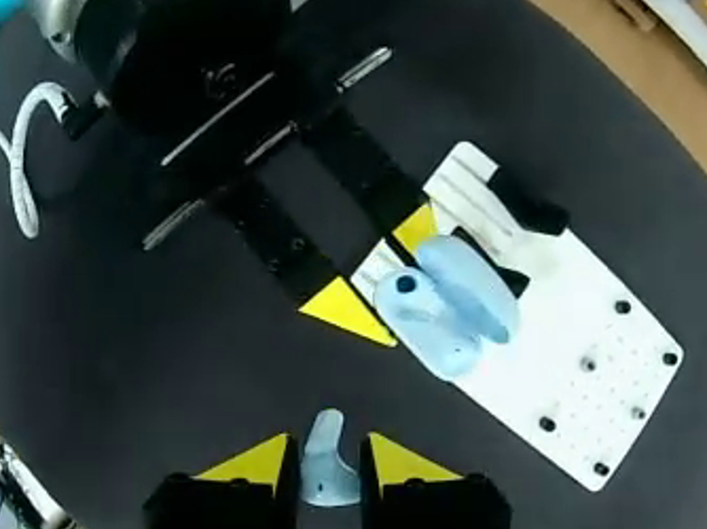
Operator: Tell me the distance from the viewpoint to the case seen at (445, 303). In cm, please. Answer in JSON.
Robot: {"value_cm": 16.1}
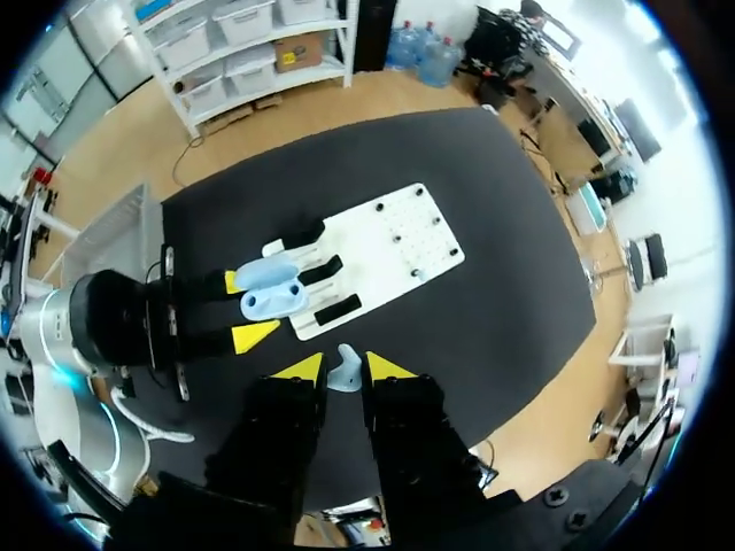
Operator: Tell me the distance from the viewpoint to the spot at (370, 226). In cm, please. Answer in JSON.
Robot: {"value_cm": 38.0}
